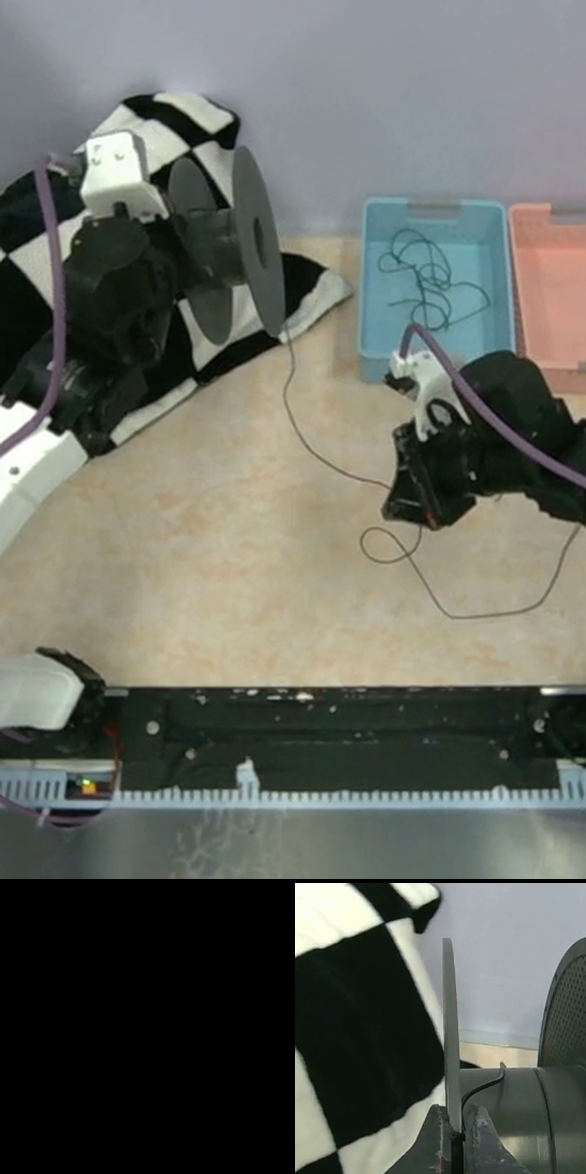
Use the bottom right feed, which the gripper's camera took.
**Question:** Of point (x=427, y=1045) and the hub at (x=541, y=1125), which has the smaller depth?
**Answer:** That would be the hub at (x=541, y=1125).

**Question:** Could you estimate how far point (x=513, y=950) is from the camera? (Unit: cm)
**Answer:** Point (x=513, y=950) sits about 59.1 centimetres away.

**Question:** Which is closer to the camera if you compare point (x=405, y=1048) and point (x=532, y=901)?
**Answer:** Should be point (x=405, y=1048).

